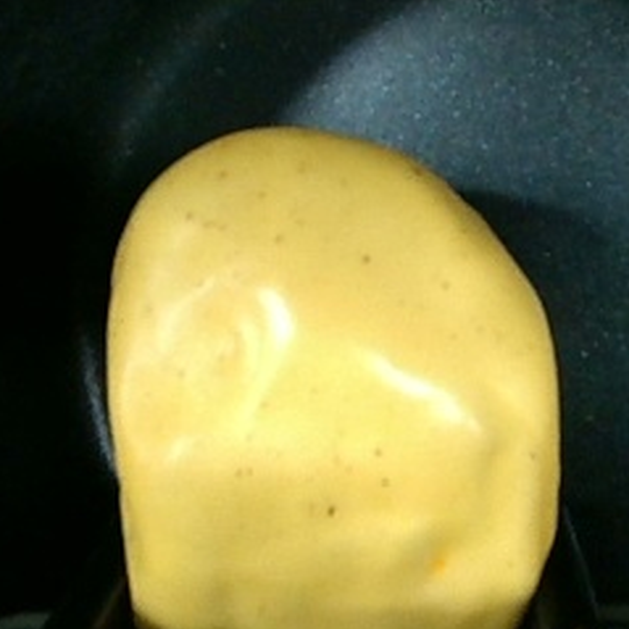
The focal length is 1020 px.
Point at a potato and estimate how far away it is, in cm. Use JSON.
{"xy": [335, 406], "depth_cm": 12.2}
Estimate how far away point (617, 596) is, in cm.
17.3
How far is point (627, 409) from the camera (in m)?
0.171
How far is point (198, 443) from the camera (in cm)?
12.2
